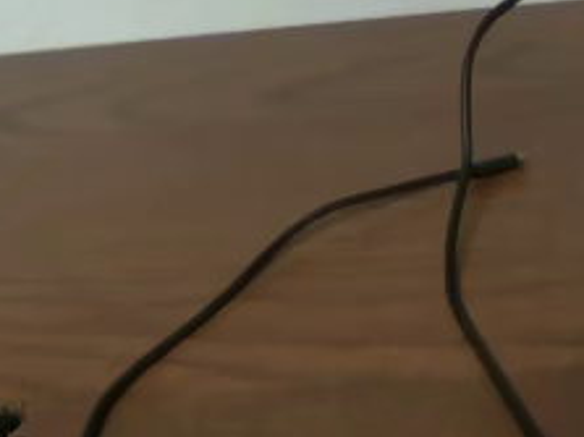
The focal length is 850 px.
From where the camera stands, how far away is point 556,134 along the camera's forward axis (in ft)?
1.448

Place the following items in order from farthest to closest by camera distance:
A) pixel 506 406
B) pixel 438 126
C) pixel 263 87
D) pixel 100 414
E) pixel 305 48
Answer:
pixel 305 48 → pixel 263 87 → pixel 438 126 → pixel 100 414 → pixel 506 406

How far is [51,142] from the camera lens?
540 mm

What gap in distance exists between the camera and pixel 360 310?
362 millimetres

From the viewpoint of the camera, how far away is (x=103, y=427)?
1.114ft

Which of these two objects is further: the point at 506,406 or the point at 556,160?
the point at 556,160

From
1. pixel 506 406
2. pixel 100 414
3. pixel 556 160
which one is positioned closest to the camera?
pixel 506 406

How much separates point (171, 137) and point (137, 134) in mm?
25

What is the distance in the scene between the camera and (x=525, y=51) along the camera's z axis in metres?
0.524

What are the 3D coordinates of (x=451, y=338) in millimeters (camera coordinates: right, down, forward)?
(64, 47, 337)

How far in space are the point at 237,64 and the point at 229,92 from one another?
0.144 feet

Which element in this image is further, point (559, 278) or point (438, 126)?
point (438, 126)

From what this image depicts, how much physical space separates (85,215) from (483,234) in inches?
8.30

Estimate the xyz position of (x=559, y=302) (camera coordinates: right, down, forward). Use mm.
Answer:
(109, 34, 340)

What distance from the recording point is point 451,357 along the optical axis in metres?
0.329

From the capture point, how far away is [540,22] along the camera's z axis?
55.5cm

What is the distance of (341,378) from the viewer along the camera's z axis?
333mm

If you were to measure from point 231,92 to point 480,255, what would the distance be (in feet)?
0.766

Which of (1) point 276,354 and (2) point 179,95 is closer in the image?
(1) point 276,354

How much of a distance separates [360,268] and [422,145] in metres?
0.103

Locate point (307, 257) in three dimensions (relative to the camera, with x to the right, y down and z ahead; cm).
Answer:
(0.8, 1.7, 39.7)

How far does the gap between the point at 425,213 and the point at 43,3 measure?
1.237 feet

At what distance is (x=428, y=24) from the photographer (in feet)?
1.911
